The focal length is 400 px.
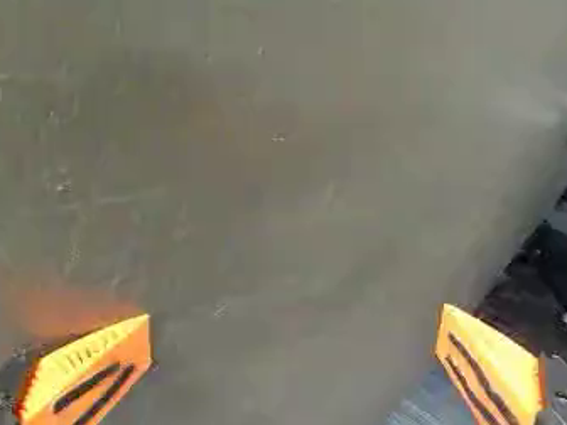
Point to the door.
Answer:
[235, 110]

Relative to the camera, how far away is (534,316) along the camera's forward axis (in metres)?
1.68

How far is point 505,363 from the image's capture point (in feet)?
0.45

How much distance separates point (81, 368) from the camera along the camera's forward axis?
0.14 meters

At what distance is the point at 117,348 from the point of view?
0.504ft

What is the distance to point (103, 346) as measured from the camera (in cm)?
14.9

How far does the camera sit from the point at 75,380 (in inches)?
5.33
